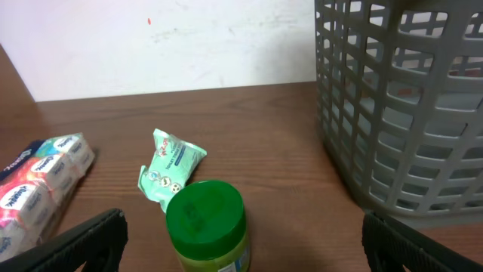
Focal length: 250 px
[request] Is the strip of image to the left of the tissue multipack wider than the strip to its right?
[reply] no
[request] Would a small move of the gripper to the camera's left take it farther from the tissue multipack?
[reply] no
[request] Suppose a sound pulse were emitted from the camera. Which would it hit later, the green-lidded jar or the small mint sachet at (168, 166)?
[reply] the small mint sachet
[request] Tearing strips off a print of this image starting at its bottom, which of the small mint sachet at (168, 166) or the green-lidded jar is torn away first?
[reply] the green-lidded jar
